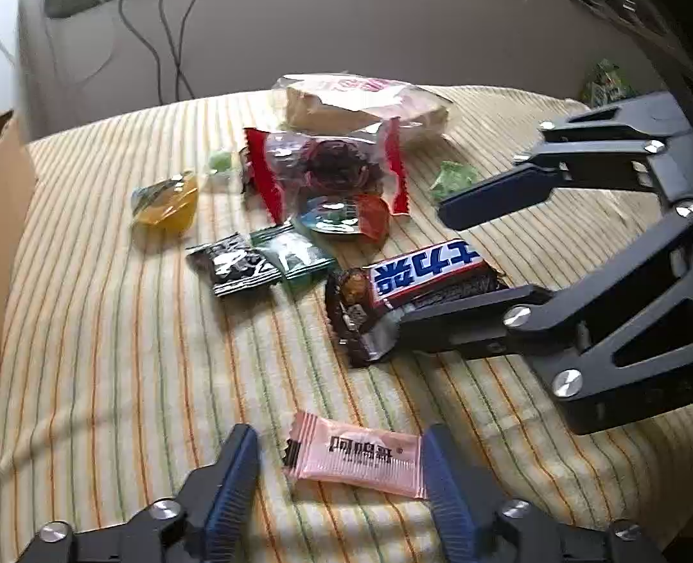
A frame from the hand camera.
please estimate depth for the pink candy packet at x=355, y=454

0.114 metres

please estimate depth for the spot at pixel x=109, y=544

0.057 metres

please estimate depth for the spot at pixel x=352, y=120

0.248 metres

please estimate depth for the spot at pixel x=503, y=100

0.395 metres

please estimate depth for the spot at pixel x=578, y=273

0.194 metres

